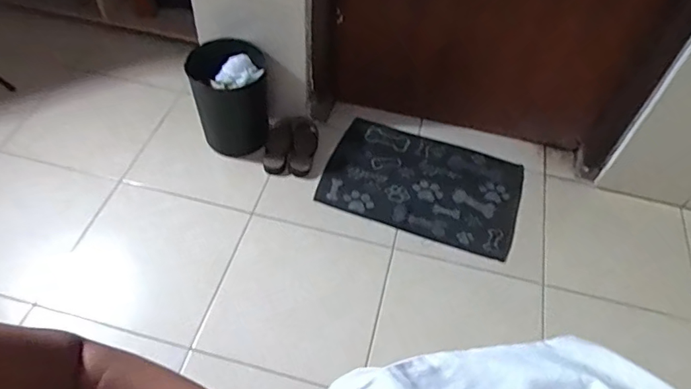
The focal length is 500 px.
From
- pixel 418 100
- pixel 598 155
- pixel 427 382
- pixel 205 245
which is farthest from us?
pixel 418 100

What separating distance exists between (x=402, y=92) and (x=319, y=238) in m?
0.654

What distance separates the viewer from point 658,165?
1.432 metres

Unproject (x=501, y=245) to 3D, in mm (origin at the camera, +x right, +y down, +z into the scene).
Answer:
(433, 140, 1397)

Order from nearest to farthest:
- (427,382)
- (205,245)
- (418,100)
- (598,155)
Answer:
1. (427,382)
2. (205,245)
3. (598,155)
4. (418,100)

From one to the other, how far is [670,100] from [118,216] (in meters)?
1.504

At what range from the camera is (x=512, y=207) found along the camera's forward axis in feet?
4.885

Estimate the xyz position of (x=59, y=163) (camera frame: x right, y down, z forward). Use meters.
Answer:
(-0.874, -0.094, 1.541)

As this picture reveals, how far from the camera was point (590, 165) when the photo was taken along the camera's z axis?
5.151 feet

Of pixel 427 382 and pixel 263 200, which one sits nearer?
pixel 427 382

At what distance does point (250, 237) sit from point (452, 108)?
2.827ft

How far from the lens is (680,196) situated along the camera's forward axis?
1.488 metres

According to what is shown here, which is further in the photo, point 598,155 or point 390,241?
point 598,155

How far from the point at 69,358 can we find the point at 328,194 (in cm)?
110.8

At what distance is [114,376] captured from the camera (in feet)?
1.219

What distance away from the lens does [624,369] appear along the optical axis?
0.501 m

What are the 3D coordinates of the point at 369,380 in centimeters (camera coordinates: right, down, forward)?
(1.9, 14.5, 39.4)

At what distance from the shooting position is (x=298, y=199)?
1.452m

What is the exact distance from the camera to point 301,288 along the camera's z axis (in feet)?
4.324

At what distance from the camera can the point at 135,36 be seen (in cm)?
190.3

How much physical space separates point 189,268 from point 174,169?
1.027 ft

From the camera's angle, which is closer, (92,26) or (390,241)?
(390,241)

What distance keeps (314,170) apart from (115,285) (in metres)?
0.634
